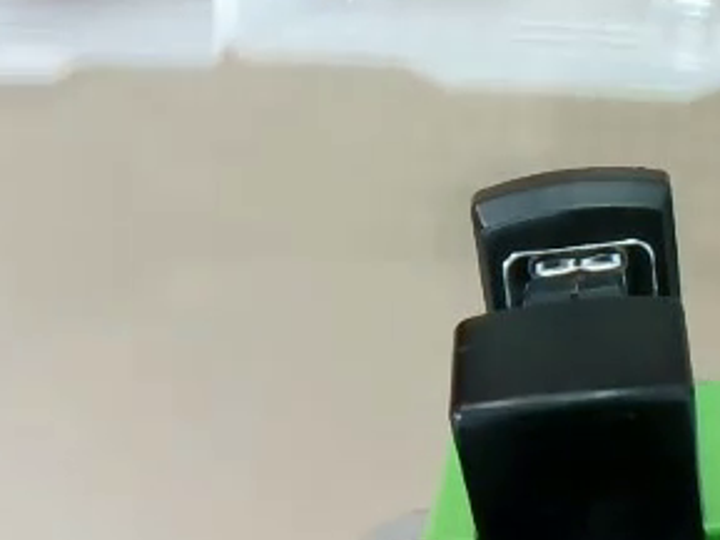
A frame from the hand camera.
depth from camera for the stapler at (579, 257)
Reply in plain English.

The stapler at (579, 257) sits about 0.133 meters away.

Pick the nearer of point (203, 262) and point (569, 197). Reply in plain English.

Closer: point (569, 197)

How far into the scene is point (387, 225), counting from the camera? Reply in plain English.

About 0.364 meters from the camera.

